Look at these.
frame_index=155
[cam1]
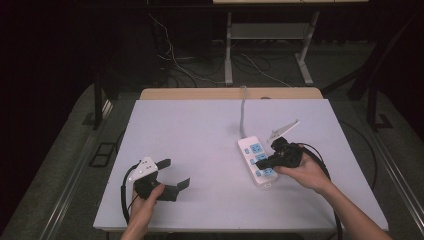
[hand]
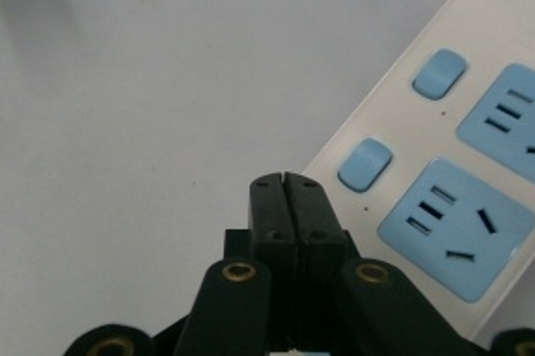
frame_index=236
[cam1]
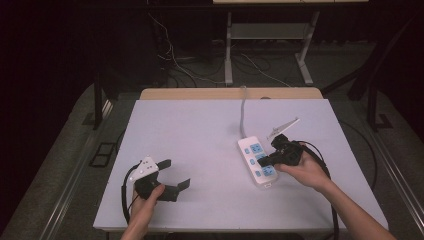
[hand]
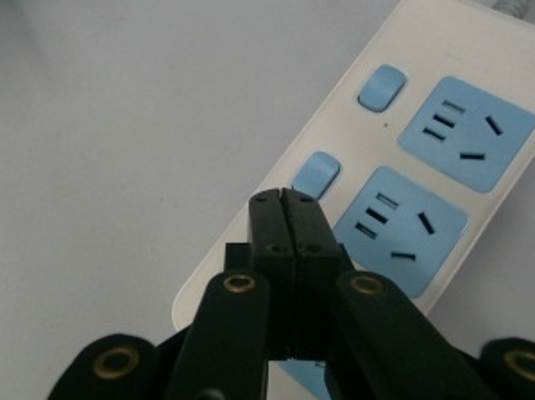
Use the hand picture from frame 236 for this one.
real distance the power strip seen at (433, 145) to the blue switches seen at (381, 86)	0.029 meters
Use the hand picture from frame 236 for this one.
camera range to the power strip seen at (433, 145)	0.134 meters
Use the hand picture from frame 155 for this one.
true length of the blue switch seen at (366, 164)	0.018 meters
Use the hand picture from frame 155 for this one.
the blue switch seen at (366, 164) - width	0.012 meters
